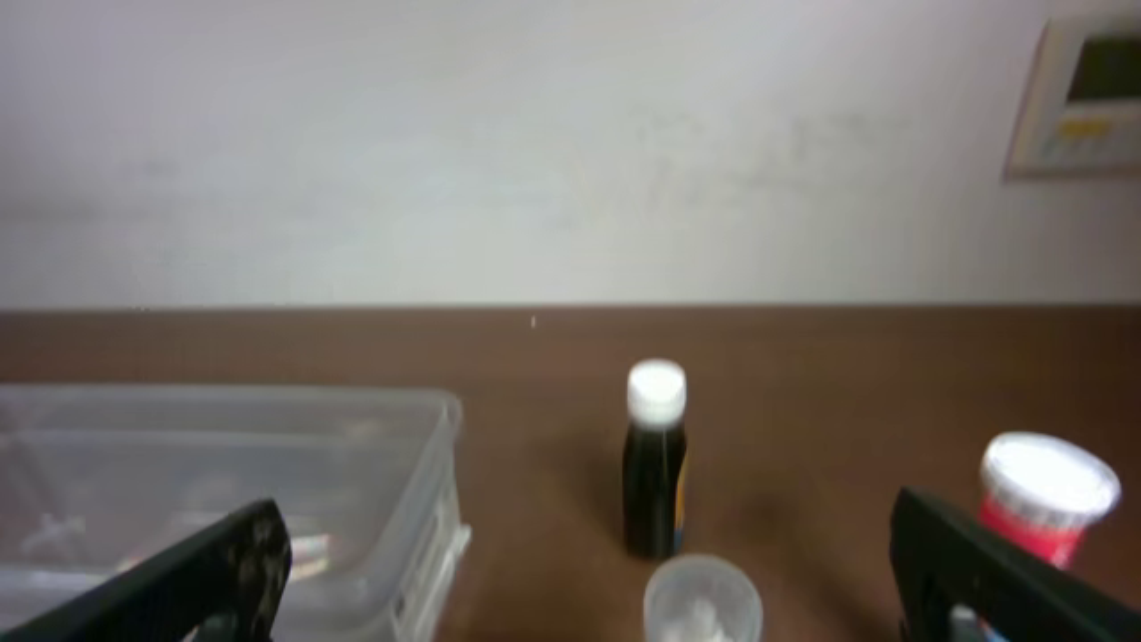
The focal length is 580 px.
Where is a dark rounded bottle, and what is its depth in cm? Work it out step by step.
Location: (655, 395)
Endpoints: (623, 459), (685, 459)
Apparent size = 685 − 623 = 62 px
Actual size ≈ 3.3 cm
Distance from the camera = focal length × actual size ÷ apparent size = 580 × 3.3 ÷ 62 = 30.9 cm
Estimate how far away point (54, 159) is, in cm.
66.3
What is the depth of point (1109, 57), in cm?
50.3
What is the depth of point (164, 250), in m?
0.70
